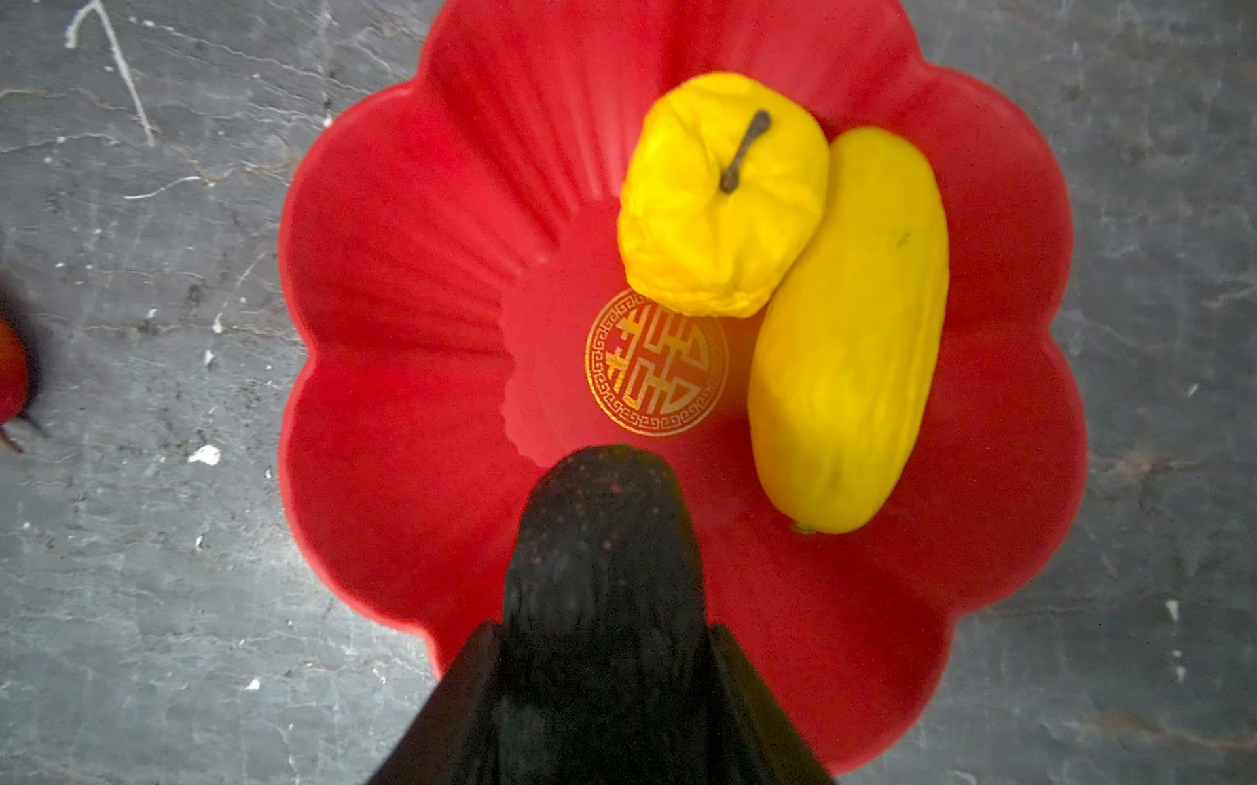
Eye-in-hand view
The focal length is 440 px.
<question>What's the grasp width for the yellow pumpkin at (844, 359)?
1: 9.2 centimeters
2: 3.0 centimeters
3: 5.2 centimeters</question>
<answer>3: 5.2 centimeters</answer>
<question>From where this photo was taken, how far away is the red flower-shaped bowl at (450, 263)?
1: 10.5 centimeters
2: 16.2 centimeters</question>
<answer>2: 16.2 centimeters</answer>
